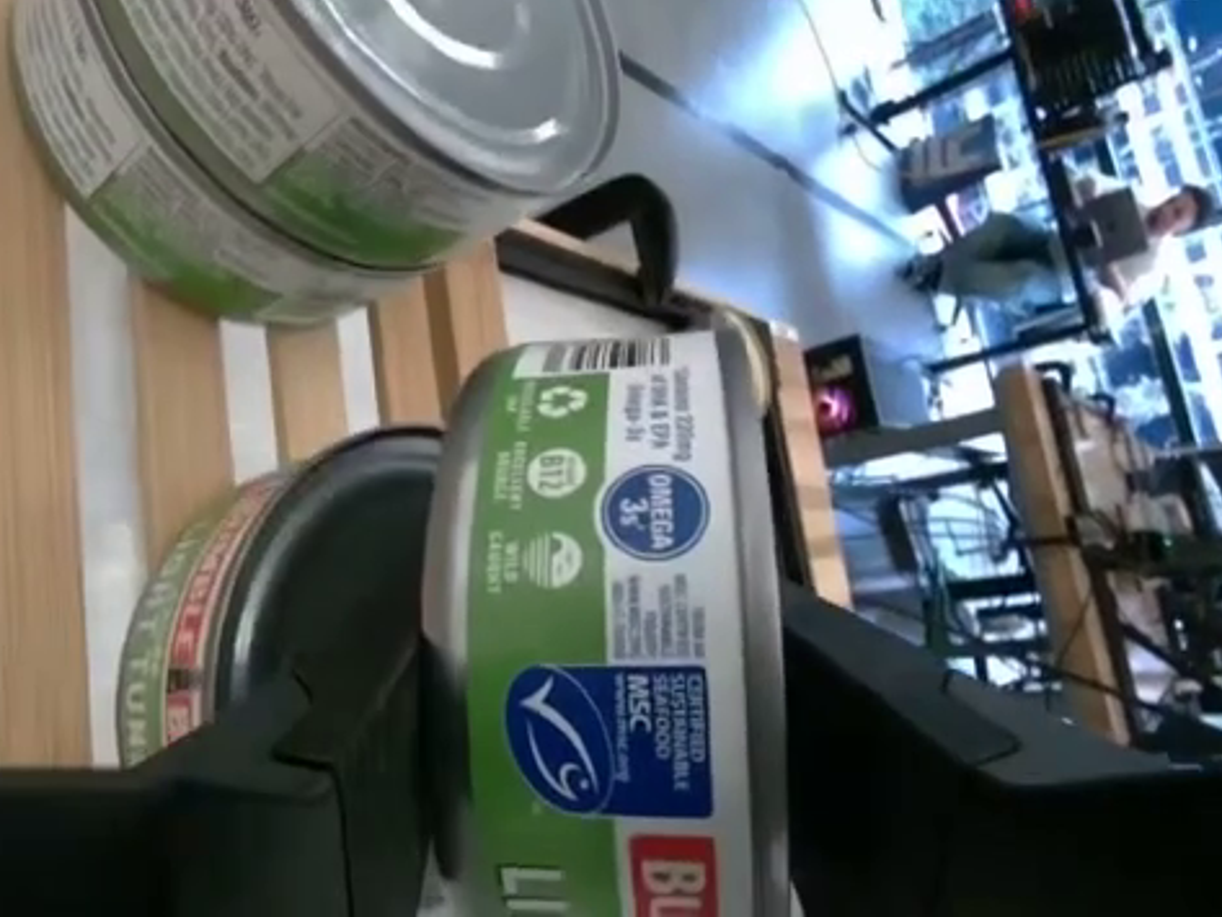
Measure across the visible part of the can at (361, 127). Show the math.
Actual size ≈ 7.2 cm
Edges: (169, 127), (613, 127)
Size in pixels = 613 - 169 = 444 px
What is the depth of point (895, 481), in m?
2.73
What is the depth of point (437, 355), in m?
0.20
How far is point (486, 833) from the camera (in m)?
0.08
